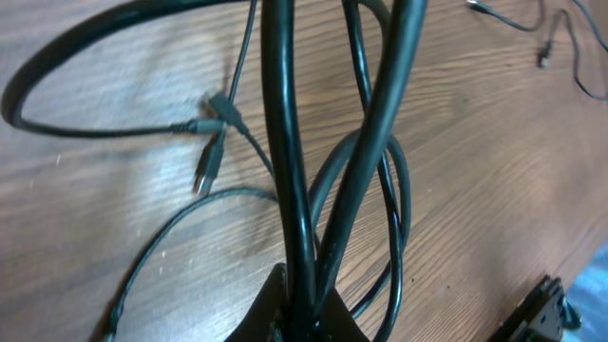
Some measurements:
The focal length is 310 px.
Question: Could you tell me how far apart the spot at pixel [345, 260] and the spot at pixel [257, 193] really are, in centimetres?
Answer: Around 11cm.

Question: Tell me the distance between the spot at pixel [122, 148] and the spot at pixel [490, 202]. Measure in centimetres.
Answer: Around 44cm.

Question: How far away from the viewer does the spot at pixel [490, 202] sit, in centimetres?
Answer: Around 42cm.

Question: Guess how far the spot at pixel [423, 293] is from the lens. Measure in centimetres.
Answer: Around 35cm.

Question: Need to know how much deeper the spot at pixel [257, 193] is than the spot at pixel [47, 205]. Measure in centimetres.
Answer: Around 7cm.

Question: Which is closer to the camera if you compare the spot at pixel [345, 260] and the spot at pixel [66, 174]?
Answer: The spot at pixel [66, 174].

Question: how far is the spot at pixel [47, 205] from the spot at pixel [66, 174] in real life
Measure in centimetres.
Answer: Around 2cm.

